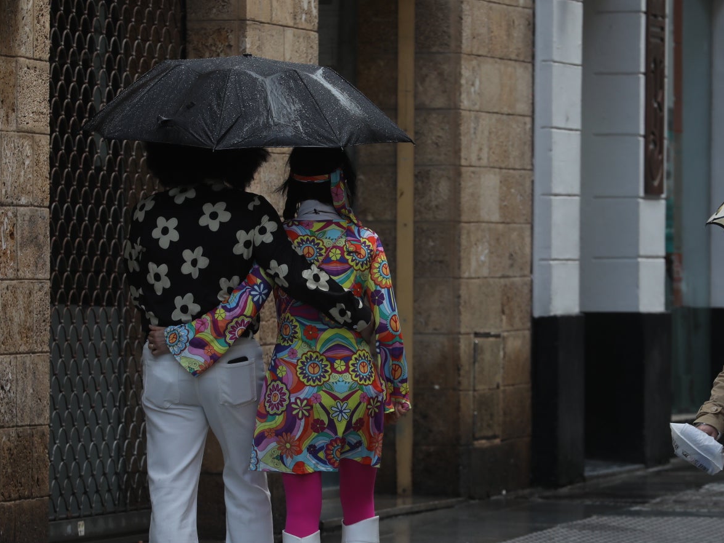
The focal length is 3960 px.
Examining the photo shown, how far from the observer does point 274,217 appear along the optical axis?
13.4 m

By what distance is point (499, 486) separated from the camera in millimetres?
23878

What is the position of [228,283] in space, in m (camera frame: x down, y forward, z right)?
(0.04, 13.36, -0.45)

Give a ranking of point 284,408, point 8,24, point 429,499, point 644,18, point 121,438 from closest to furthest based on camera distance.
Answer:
point 284,408
point 8,24
point 121,438
point 429,499
point 644,18

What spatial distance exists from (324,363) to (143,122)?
1.04 m

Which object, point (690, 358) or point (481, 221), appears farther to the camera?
point (690, 358)

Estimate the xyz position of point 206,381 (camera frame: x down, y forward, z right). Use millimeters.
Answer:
(370, 13299, -523)

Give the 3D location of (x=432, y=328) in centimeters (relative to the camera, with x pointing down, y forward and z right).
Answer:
(33, 2309, 41)

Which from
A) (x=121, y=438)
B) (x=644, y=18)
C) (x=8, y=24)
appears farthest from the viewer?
(x=644, y=18)

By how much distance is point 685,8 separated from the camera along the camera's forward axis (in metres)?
30.9

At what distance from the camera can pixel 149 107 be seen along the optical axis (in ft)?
43.3

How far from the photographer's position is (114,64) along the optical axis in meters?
18.6

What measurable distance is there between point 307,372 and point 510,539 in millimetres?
7018

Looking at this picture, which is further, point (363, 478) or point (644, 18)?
point (644, 18)

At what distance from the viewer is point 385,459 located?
908 inches

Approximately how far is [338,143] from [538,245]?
11849 mm

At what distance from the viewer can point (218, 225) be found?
1332cm

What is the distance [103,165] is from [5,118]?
8.75ft

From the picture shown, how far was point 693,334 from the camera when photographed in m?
31.5

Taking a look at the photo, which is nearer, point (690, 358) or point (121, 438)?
point (121, 438)

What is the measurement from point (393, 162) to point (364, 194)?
311 millimetres

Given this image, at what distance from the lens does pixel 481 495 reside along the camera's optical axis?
925 inches

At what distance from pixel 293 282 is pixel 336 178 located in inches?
23.9
